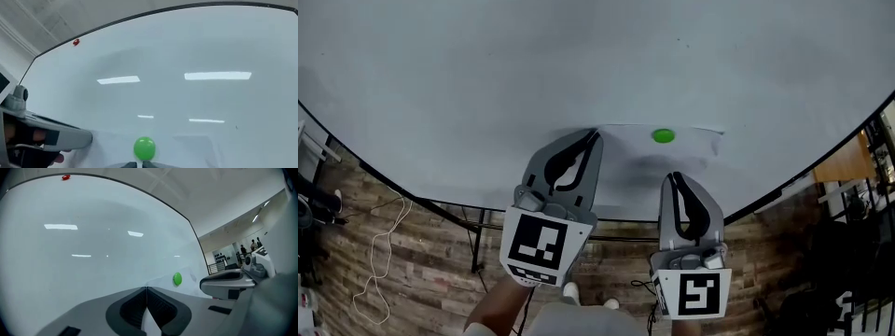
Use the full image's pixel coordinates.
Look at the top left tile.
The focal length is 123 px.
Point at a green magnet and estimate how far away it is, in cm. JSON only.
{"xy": [143, 149], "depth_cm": 15.1}
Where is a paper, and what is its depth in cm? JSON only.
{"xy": [196, 155], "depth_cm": 12.9}
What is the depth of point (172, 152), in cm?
14.1
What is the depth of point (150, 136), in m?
0.161
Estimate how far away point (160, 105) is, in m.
0.176
